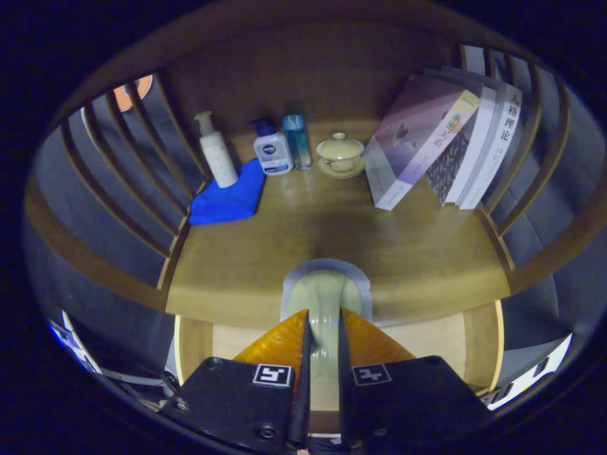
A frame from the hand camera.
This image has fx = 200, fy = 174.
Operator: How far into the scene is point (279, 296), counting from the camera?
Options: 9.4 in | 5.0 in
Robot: 9.4 in
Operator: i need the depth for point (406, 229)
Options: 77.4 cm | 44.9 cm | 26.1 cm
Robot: 26.1 cm
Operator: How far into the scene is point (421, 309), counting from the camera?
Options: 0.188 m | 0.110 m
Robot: 0.188 m
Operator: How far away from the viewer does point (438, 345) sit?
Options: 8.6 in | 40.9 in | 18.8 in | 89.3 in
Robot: 8.6 in
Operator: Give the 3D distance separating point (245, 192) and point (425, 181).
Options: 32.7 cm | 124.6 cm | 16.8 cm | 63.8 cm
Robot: 32.7 cm
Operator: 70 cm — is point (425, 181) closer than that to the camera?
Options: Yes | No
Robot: Yes
